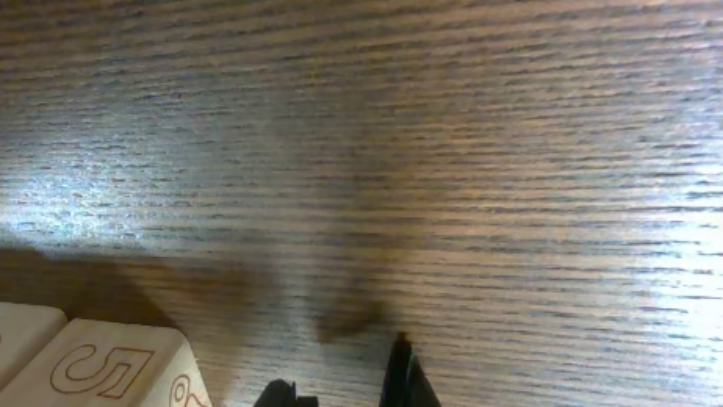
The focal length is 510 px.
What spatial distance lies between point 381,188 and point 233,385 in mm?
61

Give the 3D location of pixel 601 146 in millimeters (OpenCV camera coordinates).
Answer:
(31, -7, 69)

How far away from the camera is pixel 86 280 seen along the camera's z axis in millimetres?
102

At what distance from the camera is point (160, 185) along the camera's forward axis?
0.086m

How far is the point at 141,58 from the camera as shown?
2.95 inches

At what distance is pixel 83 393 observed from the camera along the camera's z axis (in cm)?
9.0

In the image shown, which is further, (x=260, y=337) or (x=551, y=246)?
(x=260, y=337)

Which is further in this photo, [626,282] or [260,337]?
[260,337]

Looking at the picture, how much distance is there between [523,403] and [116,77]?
0.090 metres

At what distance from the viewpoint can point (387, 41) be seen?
0.222 feet

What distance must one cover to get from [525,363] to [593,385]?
1.2cm

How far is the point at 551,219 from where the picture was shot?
0.076 metres

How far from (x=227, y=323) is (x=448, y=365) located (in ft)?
0.143

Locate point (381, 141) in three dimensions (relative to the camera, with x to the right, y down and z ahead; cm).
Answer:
(0.3, -0.9, 7.5)

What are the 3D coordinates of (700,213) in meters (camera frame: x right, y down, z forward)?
(0.044, 0.001, 0.071)

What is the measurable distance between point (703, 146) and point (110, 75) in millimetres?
84

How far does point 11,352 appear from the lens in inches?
3.80

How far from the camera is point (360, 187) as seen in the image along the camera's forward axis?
0.258 feet

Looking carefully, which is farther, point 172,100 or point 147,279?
point 147,279

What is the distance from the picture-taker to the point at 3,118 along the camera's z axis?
85 mm

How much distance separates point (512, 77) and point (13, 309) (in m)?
0.114
